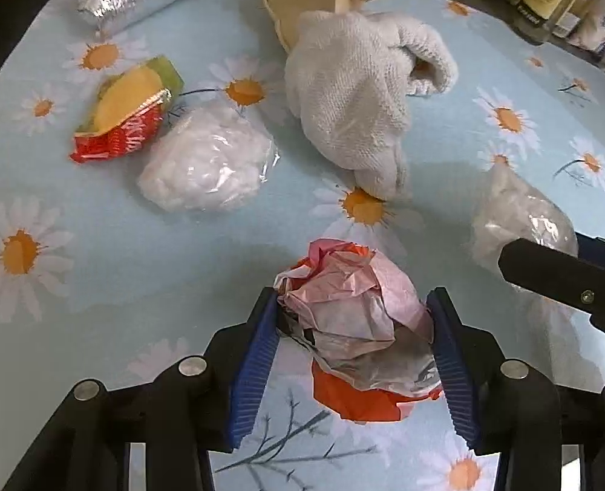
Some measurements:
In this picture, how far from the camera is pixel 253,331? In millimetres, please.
Approximately 101 mm.

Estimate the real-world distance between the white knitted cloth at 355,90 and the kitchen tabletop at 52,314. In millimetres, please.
Approximately 173 mm.

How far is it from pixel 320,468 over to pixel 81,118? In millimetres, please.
Approximately 218 mm.

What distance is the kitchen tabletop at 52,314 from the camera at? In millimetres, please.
Approximately 144 mm.

